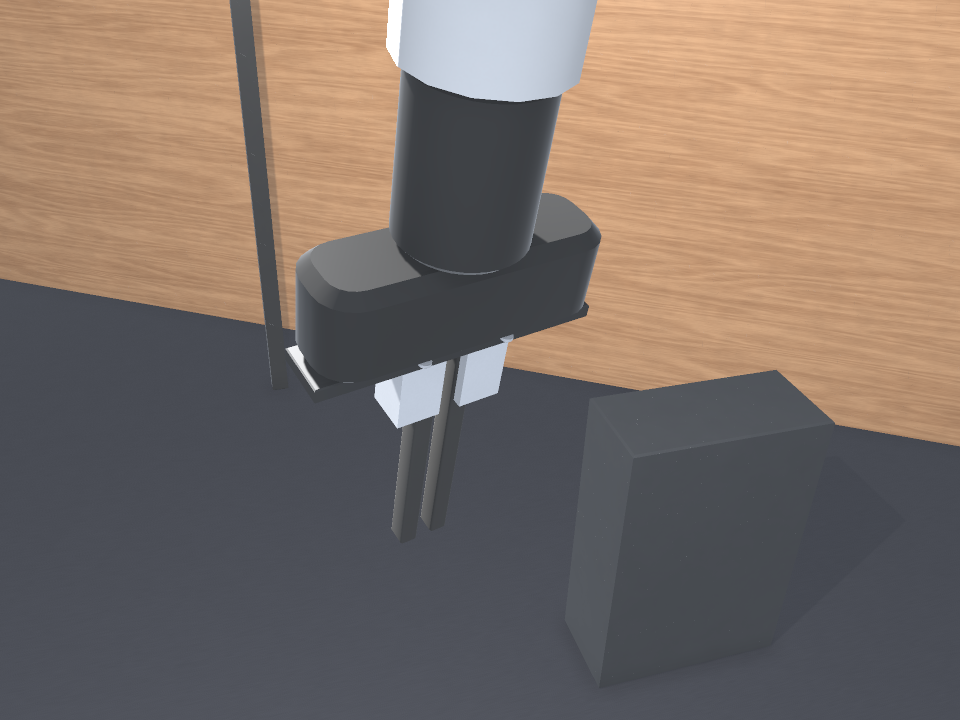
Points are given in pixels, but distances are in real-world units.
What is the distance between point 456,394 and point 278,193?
273.7 cm

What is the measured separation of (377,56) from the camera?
260.9 centimetres

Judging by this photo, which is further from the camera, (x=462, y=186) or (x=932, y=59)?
(x=932, y=59)

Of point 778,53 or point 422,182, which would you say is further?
point 778,53

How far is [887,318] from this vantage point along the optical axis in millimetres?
2574

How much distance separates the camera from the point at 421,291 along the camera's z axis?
27.5cm

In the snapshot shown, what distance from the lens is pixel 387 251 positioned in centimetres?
28.2

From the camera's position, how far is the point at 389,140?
2730 millimetres

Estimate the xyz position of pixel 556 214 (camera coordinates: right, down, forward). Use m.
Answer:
(0.027, -0.051, 0.313)

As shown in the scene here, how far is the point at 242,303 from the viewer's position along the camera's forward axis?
3.205 m

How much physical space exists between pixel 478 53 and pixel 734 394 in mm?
1630

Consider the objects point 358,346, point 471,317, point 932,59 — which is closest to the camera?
point 358,346

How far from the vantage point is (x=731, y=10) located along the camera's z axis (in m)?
2.287

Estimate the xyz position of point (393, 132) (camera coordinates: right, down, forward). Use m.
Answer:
(-0.264, -0.696, 2.714)

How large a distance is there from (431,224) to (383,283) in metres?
0.023

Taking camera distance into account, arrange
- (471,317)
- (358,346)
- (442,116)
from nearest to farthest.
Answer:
(442,116), (358,346), (471,317)

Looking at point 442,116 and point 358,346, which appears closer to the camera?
point 442,116

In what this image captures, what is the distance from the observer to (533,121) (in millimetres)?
246

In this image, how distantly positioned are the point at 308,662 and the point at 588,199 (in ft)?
4.958

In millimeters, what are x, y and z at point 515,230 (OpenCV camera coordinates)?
(11, -40, 271)

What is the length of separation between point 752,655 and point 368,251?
1964 mm

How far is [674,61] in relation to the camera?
7.831 ft
